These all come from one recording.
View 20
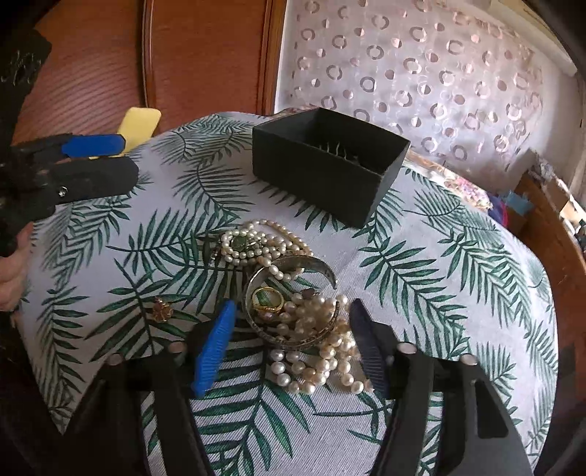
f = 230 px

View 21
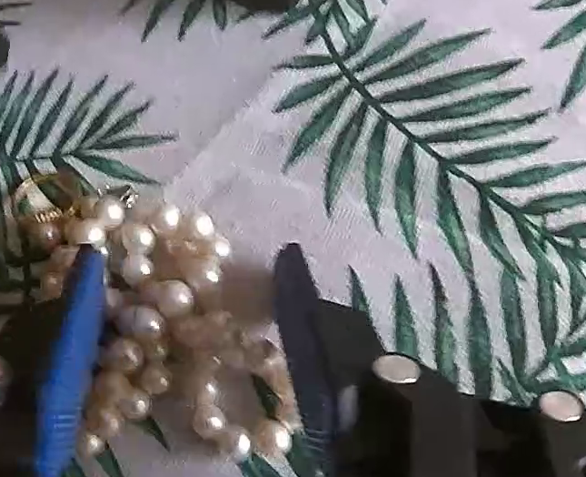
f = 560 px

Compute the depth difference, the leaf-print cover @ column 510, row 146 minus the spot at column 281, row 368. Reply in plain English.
2.6 cm, approximately.
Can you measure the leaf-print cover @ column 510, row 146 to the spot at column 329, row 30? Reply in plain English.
Roughly 6.6 cm in a straight line.
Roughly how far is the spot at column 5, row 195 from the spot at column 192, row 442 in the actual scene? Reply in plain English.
The distance is about 8.8 cm.
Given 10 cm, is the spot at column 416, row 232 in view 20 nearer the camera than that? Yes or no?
No.
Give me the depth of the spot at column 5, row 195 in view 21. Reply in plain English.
About 14.5 cm.
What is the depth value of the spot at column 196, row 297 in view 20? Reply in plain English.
It's about 13.7 cm away.
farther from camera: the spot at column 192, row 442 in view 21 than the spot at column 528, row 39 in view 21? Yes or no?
No.
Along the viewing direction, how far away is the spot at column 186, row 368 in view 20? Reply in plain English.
Maybe 6.8 cm.
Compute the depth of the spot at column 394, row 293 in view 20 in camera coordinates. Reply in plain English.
I'd estimate 15.0 cm.
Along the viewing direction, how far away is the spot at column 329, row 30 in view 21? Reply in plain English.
That's 16.6 cm.
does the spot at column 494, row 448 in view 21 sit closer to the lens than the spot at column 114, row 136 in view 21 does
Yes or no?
Yes.
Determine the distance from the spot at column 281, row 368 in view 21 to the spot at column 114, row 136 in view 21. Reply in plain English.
Roughly 8.1 cm.
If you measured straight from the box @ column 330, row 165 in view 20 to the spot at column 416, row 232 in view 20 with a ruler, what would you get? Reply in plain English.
I get 10.9 cm.
